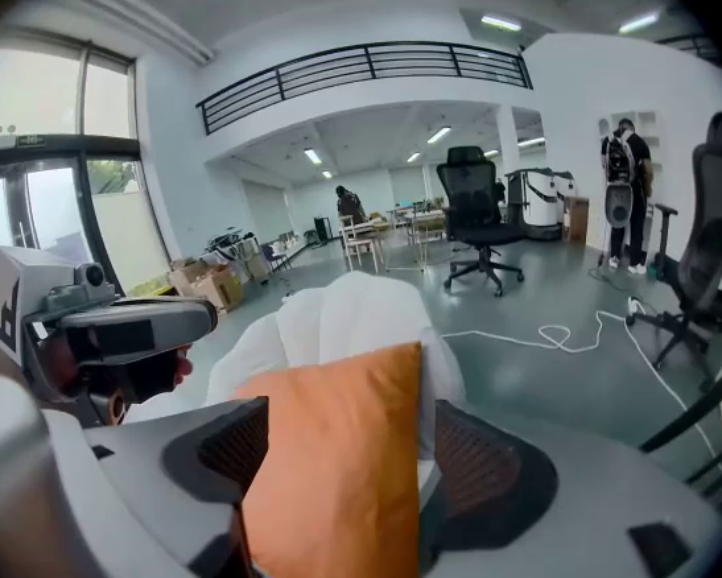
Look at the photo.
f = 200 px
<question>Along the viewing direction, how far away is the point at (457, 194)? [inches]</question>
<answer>60.0 in.</answer>
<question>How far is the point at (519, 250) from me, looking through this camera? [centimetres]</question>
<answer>220.9 cm.</answer>
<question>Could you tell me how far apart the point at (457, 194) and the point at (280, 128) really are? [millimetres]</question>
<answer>2907 mm.</answer>
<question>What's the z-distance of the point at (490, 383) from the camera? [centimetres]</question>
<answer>68.5 cm.</answer>
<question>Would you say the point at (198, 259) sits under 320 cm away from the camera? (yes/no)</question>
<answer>Yes.</answer>
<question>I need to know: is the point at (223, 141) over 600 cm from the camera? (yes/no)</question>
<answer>No.</answer>
